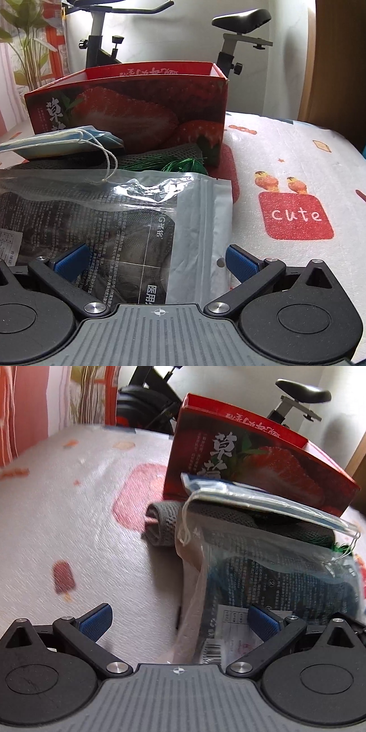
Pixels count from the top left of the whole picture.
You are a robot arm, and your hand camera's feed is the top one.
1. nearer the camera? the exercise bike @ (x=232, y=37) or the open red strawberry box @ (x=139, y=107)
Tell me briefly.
The open red strawberry box, it seems.
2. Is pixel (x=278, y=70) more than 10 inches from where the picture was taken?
Yes.
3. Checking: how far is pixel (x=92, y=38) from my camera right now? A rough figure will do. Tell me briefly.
Looks like 29 inches.
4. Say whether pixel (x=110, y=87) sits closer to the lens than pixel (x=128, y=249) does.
No.
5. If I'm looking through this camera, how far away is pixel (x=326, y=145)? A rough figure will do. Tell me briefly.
Roughly 16 inches from the viewpoint.
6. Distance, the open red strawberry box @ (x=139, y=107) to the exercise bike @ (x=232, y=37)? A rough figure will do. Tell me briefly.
Roughly 28 inches.
